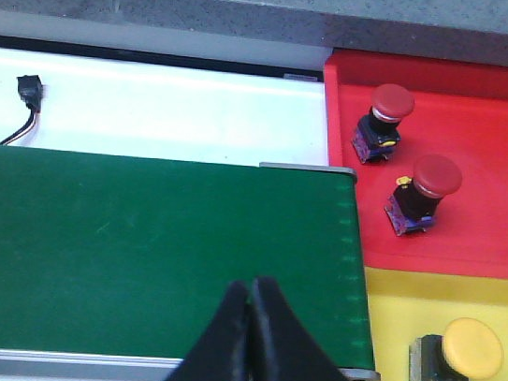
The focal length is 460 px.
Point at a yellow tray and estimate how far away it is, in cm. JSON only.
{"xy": [413, 303], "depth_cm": 38.4}
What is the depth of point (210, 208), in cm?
33.9
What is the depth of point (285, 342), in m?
0.08
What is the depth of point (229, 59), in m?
0.52
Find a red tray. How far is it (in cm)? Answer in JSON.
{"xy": [483, 116], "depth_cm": 51.1}
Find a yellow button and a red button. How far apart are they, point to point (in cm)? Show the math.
Yellow button: pixel (472, 350), depth ~ 29.2 cm
Red button: pixel (392, 99), depth ~ 40.5 cm
Difference across the image ~ 18.0 cm
Depth difference = 40.5 - 29.2 = 11.3 cm
Distance = sqrt(difference across the image**2 + depth difference**2) = sqrt(18.0**2 + 11.3**2) = 21.3 cm
